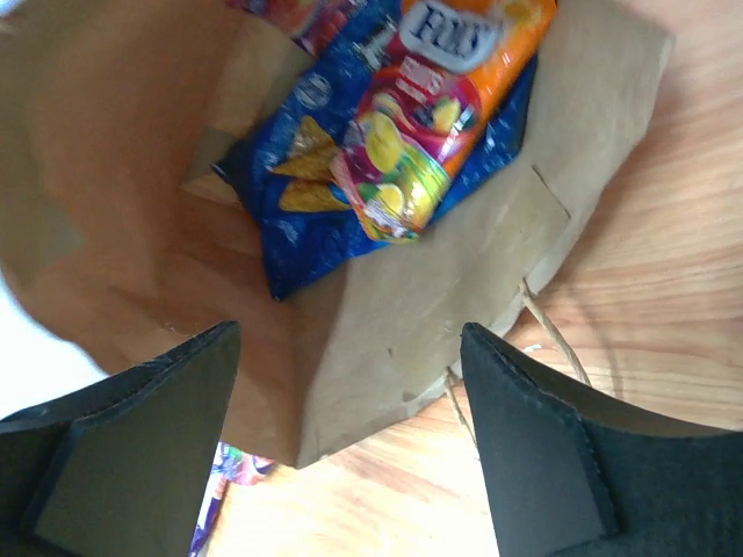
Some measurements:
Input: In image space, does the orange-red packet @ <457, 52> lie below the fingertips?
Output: Nope.
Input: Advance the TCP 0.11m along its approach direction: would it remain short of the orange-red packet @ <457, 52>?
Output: yep
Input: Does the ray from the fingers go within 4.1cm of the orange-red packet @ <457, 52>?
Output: nope
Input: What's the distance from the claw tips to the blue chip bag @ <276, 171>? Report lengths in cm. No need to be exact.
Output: Looks like 26cm.
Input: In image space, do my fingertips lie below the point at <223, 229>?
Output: Yep.
